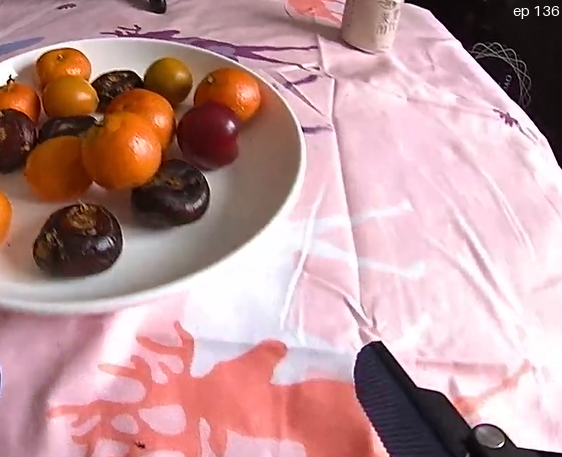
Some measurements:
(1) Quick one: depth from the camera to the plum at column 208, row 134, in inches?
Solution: about 9.4 inches
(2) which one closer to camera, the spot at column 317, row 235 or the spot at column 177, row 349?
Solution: the spot at column 177, row 349
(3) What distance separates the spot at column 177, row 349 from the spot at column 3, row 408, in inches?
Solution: about 3.3 inches
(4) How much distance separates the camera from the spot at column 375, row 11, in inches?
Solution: about 16.4 inches
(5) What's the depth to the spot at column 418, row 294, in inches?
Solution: about 9.0 inches
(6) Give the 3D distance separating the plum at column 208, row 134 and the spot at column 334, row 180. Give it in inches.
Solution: about 3.5 inches
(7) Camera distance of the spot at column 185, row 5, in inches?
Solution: about 18.8 inches
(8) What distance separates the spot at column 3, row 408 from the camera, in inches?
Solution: about 5.6 inches
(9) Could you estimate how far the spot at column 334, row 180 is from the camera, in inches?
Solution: about 11.0 inches
